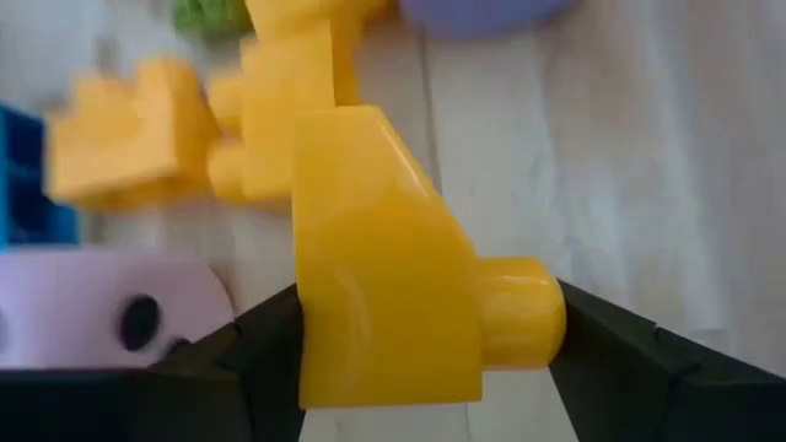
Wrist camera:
Fingertips to the yellow brick at <386, 306>, what's the distance? Answer: 3.0 cm
